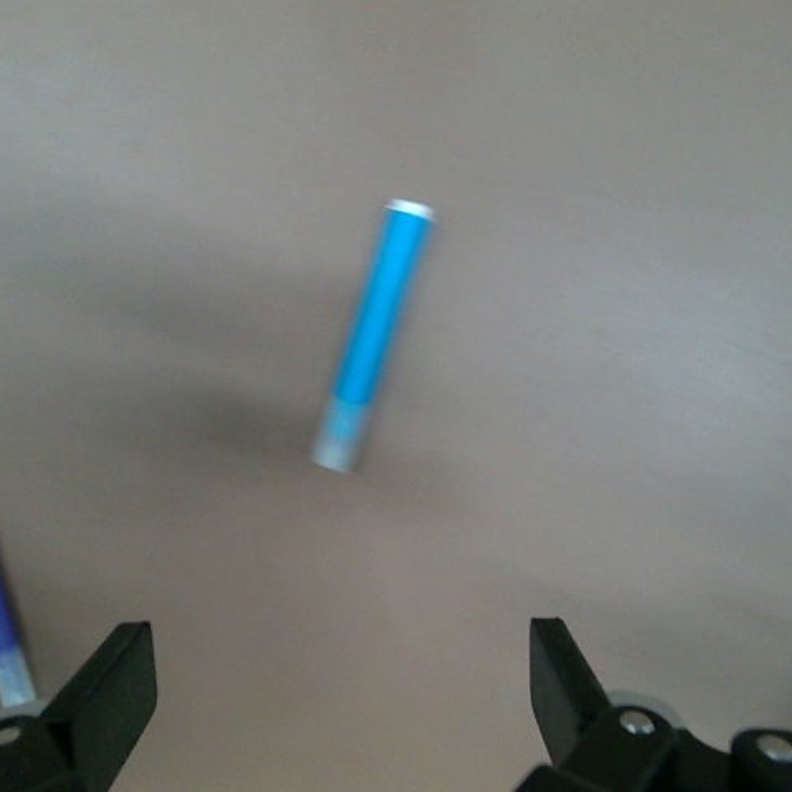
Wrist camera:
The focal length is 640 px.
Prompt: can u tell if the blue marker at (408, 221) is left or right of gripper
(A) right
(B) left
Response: (A)

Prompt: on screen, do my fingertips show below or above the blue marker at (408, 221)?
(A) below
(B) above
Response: (A)

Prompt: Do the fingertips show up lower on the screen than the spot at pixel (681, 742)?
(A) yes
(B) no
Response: (B)

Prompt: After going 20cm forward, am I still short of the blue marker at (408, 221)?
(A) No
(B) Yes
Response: (A)

